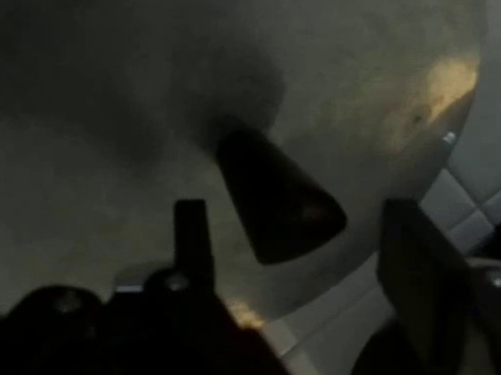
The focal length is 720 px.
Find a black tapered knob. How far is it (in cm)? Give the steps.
Pixel: (272, 193)
Endpoints: (256, 129), (308, 253)
Apparent size = √((308 − 256)² + (253 − 129)²) = 134 px
Real size ≈ 3.2 cm
Distance from the camera = focal length × real size / apparent size = 720 × 3.2 / 134 = 17.2 cm
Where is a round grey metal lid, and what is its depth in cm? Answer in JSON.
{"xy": [86, 26], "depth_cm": 15.3}
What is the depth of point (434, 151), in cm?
20.5
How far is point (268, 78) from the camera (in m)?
0.170
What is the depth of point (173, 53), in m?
0.161
